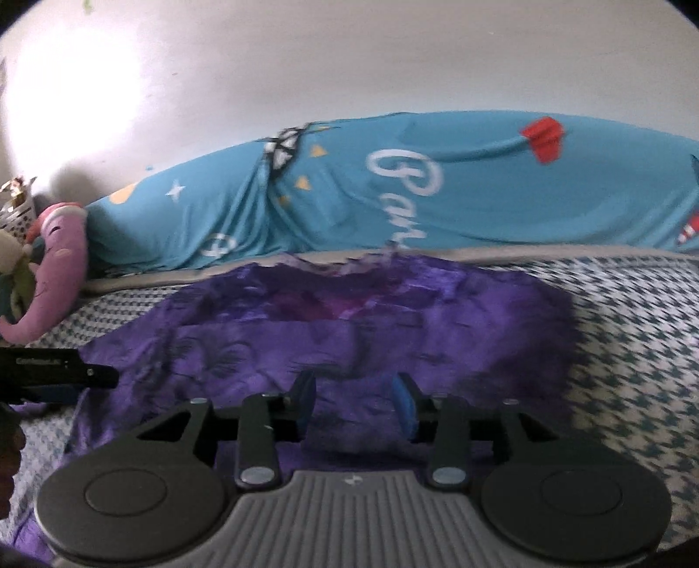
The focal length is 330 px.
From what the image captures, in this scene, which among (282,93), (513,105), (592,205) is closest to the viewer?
(592,205)

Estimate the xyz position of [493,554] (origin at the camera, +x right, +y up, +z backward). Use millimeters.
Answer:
(21, -38, -35)

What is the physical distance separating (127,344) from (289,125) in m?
0.383

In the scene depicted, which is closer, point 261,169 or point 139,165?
point 261,169

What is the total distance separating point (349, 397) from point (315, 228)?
0.802ft

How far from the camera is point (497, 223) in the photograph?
33.6 centimetres

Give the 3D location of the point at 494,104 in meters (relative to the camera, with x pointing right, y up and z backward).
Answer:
(0.194, 0.272, -0.352)

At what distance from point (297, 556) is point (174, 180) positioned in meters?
0.544

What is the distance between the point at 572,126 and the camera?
0.278 meters

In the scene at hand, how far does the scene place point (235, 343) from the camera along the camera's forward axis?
0.900 ft

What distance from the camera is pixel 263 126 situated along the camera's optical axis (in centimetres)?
44.2

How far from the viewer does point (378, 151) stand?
0.348 m

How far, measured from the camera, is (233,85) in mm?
407

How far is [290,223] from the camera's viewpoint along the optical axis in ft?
1.309

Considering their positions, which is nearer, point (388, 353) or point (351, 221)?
point (388, 353)

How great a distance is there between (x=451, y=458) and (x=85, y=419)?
343 millimetres

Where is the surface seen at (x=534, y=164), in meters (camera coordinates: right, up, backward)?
(0.205, 0.157, -0.301)

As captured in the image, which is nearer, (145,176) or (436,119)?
(436,119)

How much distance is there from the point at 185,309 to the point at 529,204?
402 millimetres

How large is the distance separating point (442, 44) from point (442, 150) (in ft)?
0.577

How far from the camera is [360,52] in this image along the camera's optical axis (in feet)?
1.153

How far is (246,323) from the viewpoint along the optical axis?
287mm

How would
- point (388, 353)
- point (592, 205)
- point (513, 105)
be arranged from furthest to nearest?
point (513, 105) → point (592, 205) → point (388, 353)
